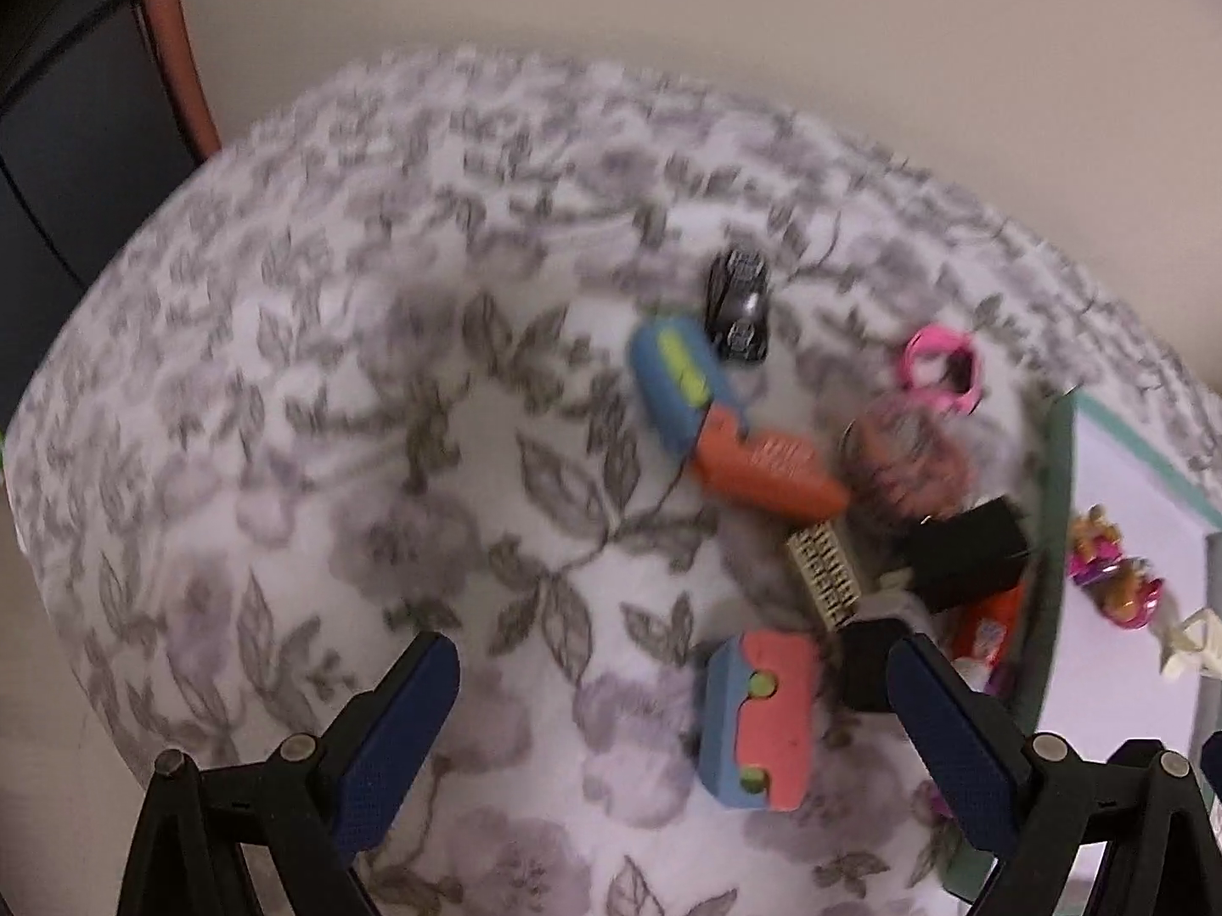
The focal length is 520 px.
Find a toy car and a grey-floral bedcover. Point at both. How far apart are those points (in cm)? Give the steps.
Toy car: pixel (740, 280), depth ≈ 25.1 cm
Grey-floral bedcover: pixel (339, 410), depth ≈ 23.1 cm
Gap in the image plane ≈ 21.8 cm
Depth gap = 25.1 − 23.1 = 2.0 cm
Distance = √(gap in the image plane² + depth gap²) = √(21.8² + 2.0²) = 21.9 cm
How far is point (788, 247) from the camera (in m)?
0.302
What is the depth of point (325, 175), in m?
0.312
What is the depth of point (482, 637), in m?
0.199
